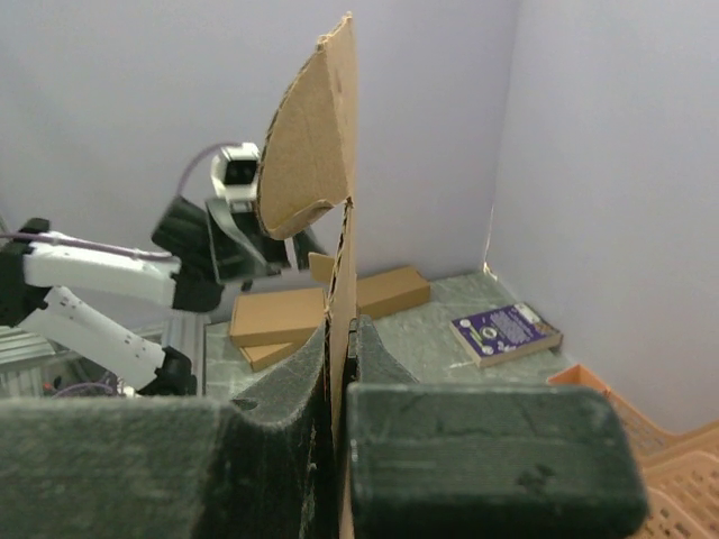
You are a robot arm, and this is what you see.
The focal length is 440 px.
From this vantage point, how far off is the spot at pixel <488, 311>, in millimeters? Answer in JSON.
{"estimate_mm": 1006}
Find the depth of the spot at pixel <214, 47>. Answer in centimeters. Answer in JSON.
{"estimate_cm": 74.6}
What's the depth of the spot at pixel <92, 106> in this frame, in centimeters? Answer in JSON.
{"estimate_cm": 74.2}
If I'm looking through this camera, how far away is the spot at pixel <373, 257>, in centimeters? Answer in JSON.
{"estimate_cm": 108.7}
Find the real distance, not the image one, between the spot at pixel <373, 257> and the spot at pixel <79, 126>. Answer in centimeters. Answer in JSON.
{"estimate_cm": 64.9}
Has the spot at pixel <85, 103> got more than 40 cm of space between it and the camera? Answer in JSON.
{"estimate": true}
